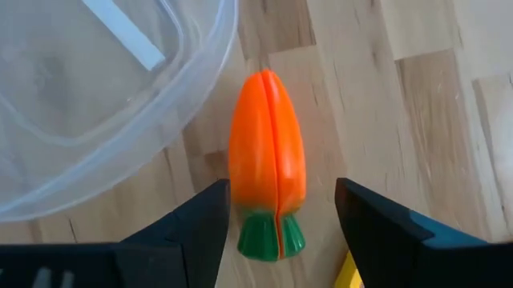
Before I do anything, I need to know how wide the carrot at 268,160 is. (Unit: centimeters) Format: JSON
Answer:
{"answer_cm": 3.6}
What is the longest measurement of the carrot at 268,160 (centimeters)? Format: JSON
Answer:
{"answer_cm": 8.9}
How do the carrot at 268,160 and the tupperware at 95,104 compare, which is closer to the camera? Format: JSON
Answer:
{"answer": "carrot"}
